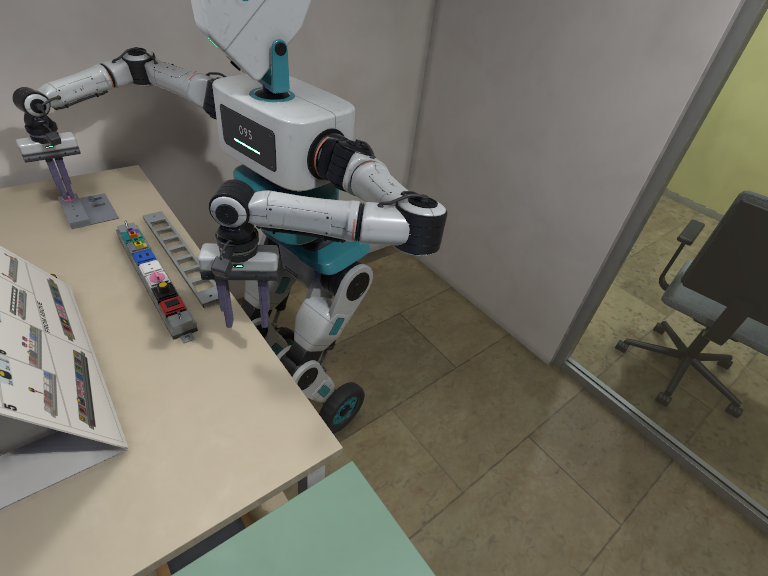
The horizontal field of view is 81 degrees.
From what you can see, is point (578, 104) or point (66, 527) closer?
point (66, 527)

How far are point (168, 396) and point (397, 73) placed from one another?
175.0cm

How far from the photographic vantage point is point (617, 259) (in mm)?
1725

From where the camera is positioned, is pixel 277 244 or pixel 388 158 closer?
pixel 277 244

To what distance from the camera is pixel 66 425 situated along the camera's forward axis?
69.2 centimetres

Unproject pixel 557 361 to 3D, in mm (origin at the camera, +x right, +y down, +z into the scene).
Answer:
(818, 347, 2125)

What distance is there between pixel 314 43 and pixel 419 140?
0.767 m

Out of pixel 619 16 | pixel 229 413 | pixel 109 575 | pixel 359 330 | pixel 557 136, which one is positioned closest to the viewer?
pixel 109 575

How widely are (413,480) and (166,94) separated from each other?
160.2cm

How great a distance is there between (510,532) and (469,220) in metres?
1.364

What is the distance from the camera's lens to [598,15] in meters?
1.471

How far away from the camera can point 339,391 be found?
164.3cm

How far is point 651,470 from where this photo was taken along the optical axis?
177.2cm

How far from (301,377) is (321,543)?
0.713 meters

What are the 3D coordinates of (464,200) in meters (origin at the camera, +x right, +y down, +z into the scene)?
(0.397, -0.431, 2.221)

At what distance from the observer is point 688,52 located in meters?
1.314

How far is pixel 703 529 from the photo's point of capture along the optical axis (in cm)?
161.4

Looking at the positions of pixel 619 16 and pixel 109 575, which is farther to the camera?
pixel 619 16

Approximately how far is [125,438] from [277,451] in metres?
0.269

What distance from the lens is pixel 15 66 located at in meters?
1.259

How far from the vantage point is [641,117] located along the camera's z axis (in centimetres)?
146.9

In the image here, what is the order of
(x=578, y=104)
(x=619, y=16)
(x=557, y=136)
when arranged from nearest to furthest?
(x=619, y=16) < (x=578, y=104) < (x=557, y=136)

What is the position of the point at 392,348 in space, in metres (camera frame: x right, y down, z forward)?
(0.040, 0.284, 2.114)
